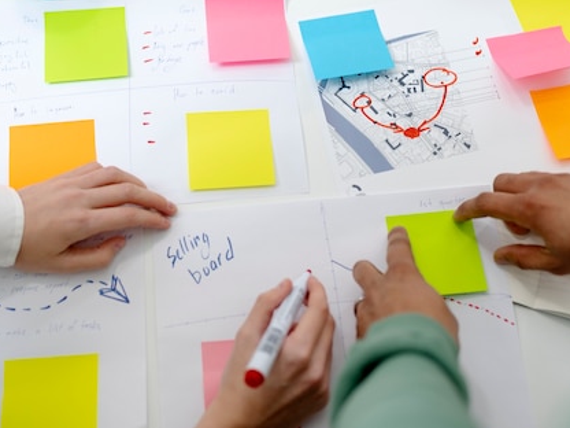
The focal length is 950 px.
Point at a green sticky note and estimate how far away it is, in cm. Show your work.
Location: (444, 251)
Opposite edges: (409, 214), (481, 291)
Size in pixels = √((481 - 409)² + (291 - 214)²) = 105 px
True size ≈ 7.8 cm
Depth = focal length × true size / size in pixels = 950 × 7.8 / 105 = 70.6 cm
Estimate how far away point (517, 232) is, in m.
0.697
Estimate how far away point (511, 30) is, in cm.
78.1
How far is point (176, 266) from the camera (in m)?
0.692
